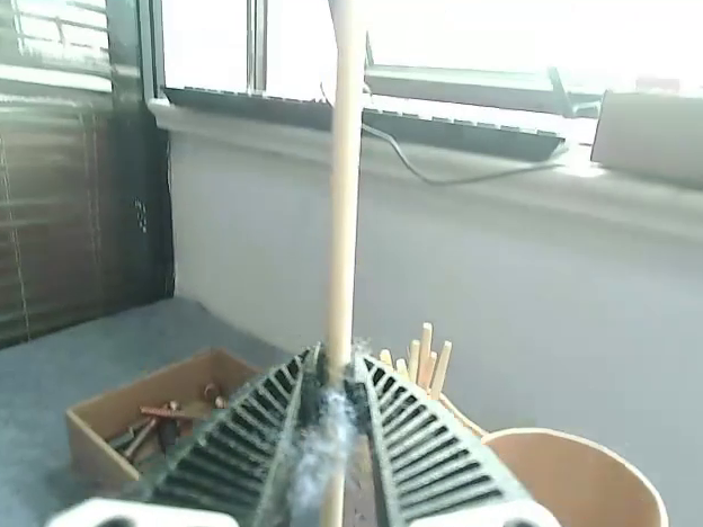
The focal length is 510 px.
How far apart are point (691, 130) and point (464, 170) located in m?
0.15

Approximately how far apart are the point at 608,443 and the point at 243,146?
19.04 inches

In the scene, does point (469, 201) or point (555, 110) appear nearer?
point (469, 201)

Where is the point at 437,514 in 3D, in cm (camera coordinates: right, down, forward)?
(1.3, 3.9, 7.8)

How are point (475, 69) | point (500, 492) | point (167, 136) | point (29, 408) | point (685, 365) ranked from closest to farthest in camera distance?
point (500, 492), point (685, 365), point (29, 408), point (167, 136), point (475, 69)

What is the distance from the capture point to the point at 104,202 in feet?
2.17

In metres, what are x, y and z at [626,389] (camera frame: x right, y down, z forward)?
(0.221, 0.101, 0.401)

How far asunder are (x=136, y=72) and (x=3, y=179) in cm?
19.7

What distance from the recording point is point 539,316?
433 millimetres

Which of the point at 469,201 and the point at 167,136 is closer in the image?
the point at 469,201

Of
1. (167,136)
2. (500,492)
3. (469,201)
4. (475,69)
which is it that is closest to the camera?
(500,492)

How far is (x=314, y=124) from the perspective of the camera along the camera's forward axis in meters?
0.48

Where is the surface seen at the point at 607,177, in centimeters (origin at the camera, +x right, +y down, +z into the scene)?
(17.7, -6.0, 34.7)

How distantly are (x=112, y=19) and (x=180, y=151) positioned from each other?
0.17 m

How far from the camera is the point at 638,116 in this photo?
0.33 meters

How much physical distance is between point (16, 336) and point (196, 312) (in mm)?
210

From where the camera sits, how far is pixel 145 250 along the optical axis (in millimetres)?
714

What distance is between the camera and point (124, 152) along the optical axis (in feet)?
2.17

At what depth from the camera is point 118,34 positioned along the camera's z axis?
2.019 ft

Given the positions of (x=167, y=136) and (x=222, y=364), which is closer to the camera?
(x=222, y=364)

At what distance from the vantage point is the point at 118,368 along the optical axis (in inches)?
22.53

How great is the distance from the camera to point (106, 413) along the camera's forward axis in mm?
447

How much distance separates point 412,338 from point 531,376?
0.12 m
